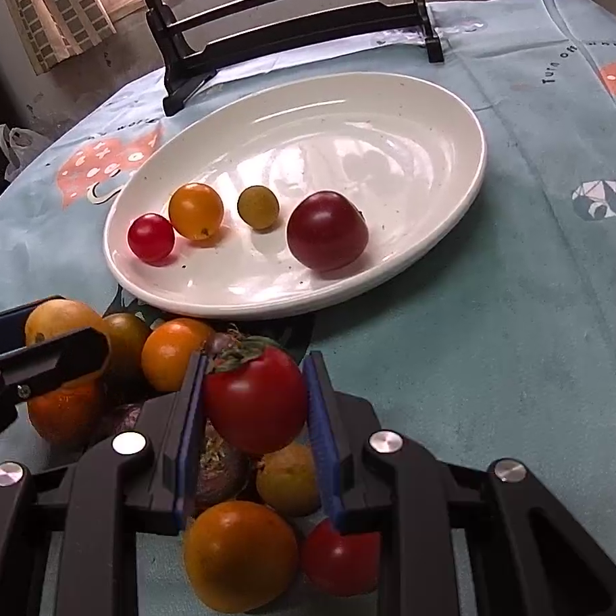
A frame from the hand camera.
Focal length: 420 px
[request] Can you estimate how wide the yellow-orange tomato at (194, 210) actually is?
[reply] ~36 mm
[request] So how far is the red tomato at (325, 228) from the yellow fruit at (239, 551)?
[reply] ~139 mm
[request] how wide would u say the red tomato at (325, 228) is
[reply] ~38 mm
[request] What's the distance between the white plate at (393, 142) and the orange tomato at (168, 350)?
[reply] ~210 mm
